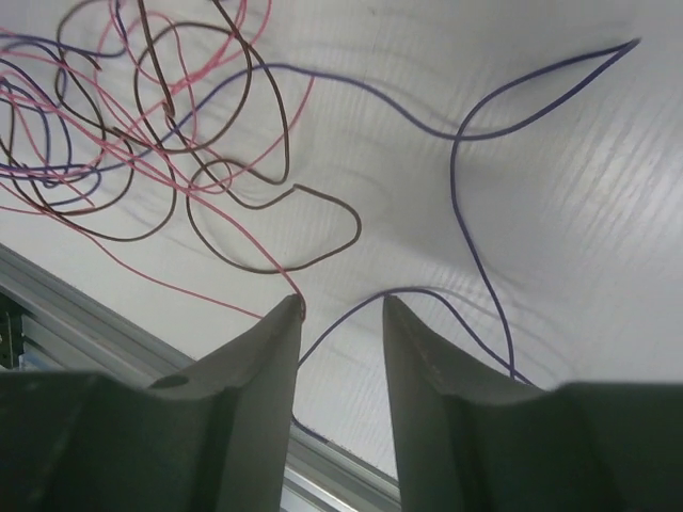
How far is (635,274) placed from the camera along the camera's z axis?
163 mm

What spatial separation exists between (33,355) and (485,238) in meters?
0.399

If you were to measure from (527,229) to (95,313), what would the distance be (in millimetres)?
305

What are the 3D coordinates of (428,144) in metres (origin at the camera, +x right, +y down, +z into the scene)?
(0.037, -0.049, 0.181)

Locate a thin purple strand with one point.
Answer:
[454, 204]

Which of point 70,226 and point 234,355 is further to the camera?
point 70,226

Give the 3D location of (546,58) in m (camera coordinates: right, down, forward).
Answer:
(0.077, -0.076, 0.156)

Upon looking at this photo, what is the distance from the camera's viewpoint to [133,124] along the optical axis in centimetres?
24.1

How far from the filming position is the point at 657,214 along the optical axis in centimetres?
15.5

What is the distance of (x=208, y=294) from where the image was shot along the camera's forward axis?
0.840 ft

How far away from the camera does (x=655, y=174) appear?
15.2 centimetres

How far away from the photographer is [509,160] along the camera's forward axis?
170mm

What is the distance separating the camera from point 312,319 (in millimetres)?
230

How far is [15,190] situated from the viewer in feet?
1.002

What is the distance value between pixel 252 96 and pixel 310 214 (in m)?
0.066

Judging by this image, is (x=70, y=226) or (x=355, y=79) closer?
(x=355, y=79)

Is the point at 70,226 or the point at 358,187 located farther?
the point at 70,226

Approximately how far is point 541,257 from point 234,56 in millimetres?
174
